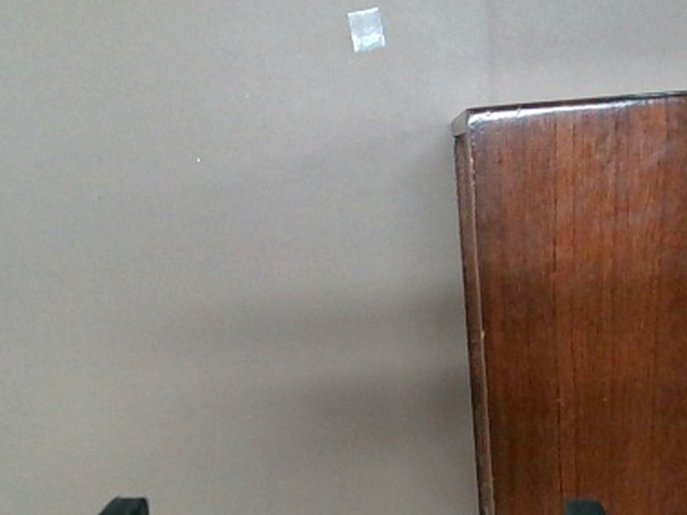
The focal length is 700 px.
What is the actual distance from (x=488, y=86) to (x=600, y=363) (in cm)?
26.3

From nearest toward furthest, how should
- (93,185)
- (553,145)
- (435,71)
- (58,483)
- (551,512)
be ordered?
(553,145) < (551,512) < (435,71) < (93,185) < (58,483)

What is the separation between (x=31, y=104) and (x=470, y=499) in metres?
0.481

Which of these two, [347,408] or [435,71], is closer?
[435,71]

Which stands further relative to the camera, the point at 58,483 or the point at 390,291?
the point at 58,483

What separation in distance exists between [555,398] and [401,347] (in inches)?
8.97

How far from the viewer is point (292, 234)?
1.865 feet

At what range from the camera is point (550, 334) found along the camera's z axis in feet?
1.146

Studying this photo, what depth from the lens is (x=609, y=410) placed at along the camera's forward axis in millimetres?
352

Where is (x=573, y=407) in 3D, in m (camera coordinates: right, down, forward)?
(0.119, 0.077, 0.354)

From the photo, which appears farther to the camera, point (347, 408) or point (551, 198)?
point (347, 408)

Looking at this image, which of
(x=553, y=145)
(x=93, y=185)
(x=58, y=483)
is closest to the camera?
(x=553, y=145)

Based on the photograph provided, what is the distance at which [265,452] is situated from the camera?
0.600 m

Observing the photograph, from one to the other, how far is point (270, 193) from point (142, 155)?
0.106m

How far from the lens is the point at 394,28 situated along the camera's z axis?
535mm

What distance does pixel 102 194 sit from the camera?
58.0cm

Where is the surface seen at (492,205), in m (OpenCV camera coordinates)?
(0.074, -0.025, 0.343)

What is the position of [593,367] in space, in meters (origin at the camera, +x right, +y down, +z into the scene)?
(0.128, 0.056, 0.349)

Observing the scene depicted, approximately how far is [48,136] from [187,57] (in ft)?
0.427

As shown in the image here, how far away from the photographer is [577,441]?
0.356m

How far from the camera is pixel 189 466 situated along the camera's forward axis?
60.9 cm

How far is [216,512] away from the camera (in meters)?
0.613

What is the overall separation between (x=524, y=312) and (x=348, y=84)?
26.9 cm
